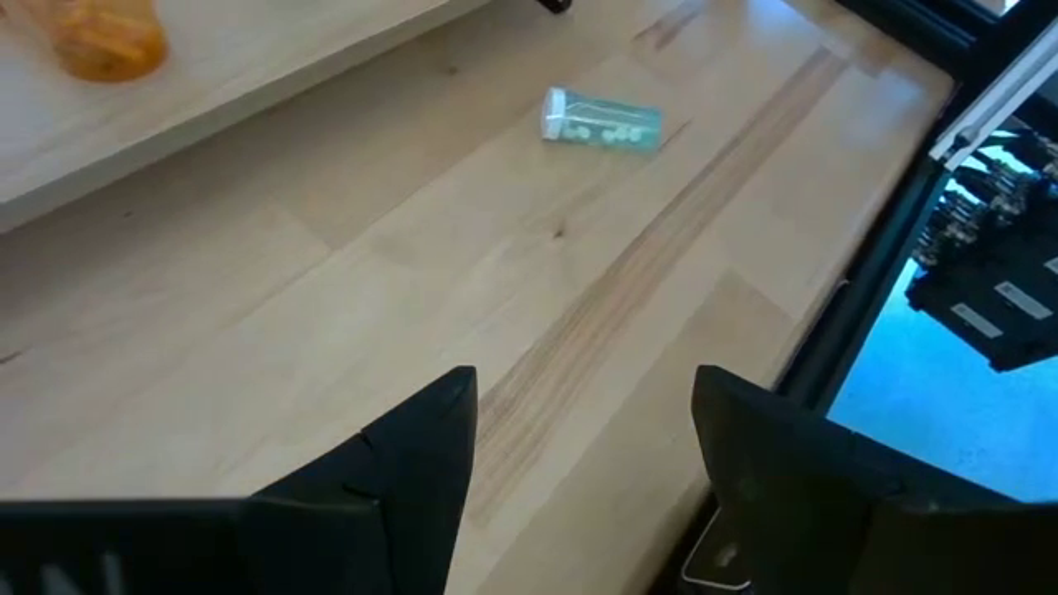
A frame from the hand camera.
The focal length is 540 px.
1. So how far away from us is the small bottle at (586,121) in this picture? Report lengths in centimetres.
Around 29.0 cm
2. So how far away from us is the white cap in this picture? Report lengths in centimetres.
Around 28.2 cm
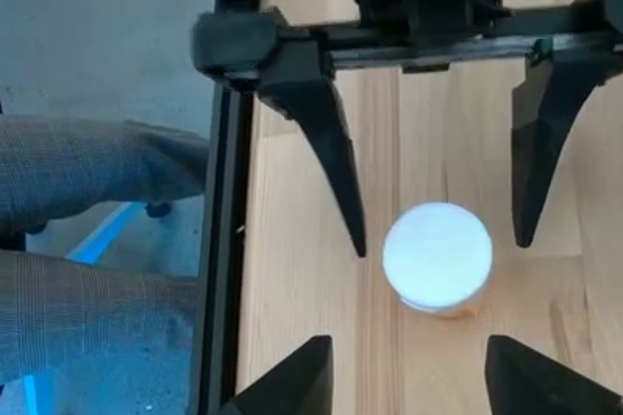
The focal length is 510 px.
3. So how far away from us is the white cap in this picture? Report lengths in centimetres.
Around 21.3 cm
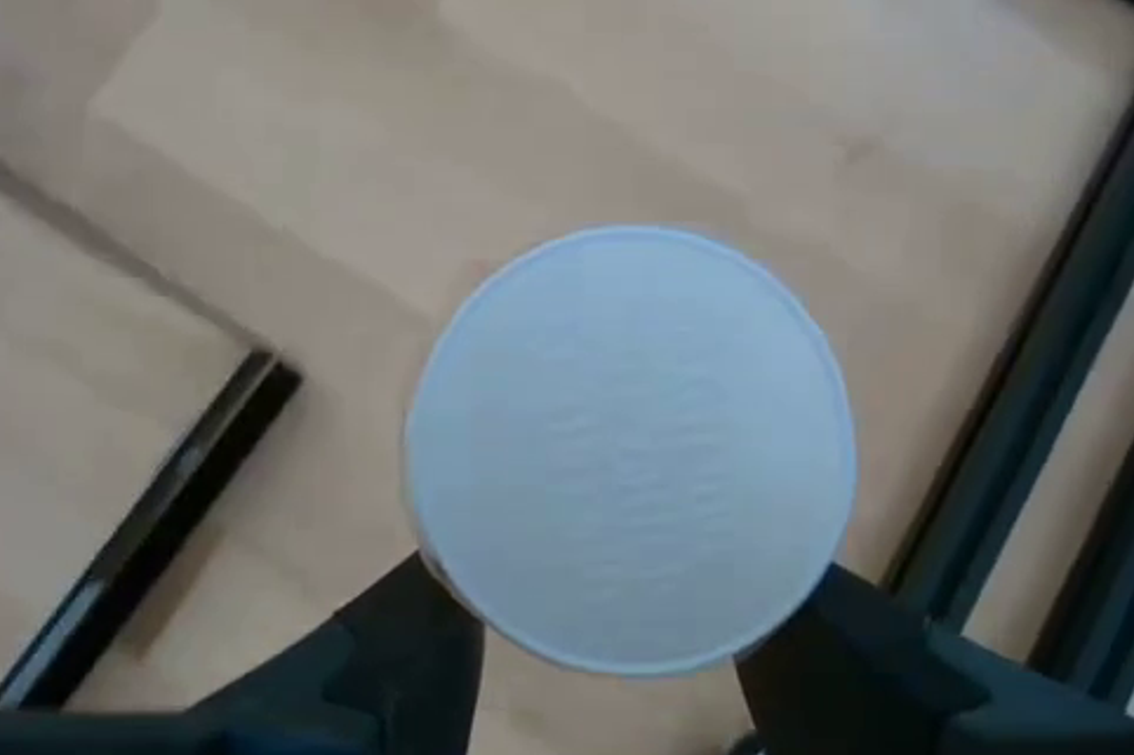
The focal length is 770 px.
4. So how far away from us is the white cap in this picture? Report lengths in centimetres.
Around 7.5 cm
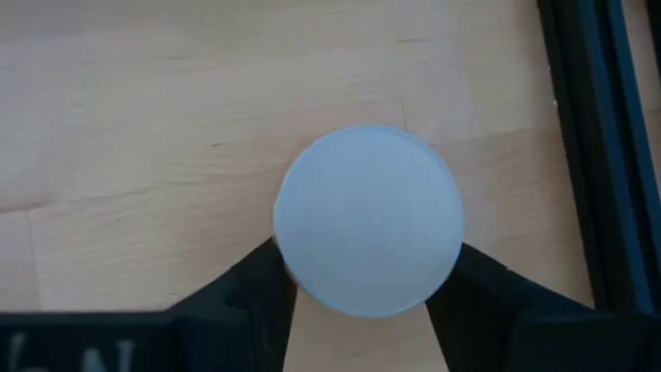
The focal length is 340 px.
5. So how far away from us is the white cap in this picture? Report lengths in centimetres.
Around 7.5 cm
